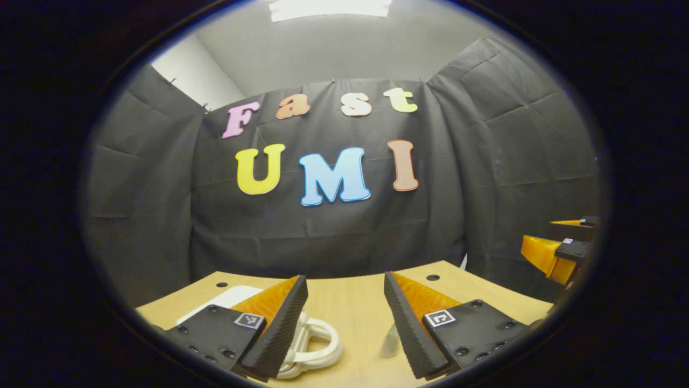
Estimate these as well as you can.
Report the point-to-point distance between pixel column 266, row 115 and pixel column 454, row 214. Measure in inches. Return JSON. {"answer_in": 49.2}
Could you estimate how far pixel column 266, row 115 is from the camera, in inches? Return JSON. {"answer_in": 32.9}
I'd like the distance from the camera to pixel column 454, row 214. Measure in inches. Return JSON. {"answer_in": 31.6}
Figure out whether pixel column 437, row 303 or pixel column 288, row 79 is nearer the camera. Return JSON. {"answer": "pixel column 437, row 303"}
